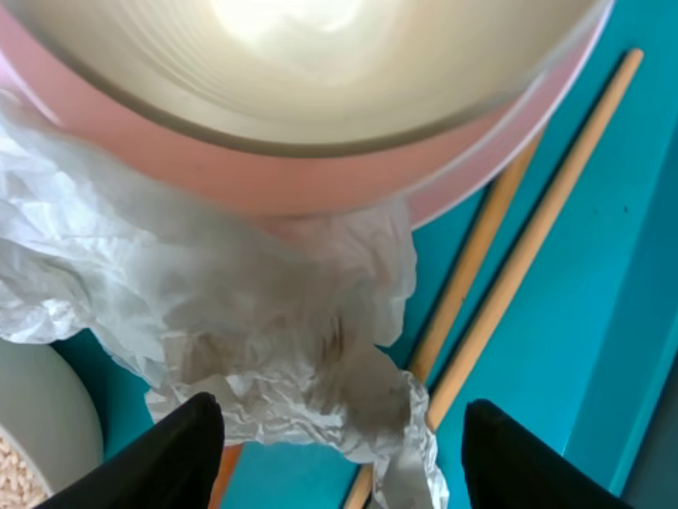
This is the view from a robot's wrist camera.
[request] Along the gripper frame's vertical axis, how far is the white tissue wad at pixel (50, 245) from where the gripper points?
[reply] up by 0.033 meters
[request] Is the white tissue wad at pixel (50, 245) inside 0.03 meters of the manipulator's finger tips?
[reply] no
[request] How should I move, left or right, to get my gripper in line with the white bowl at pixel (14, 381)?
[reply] left
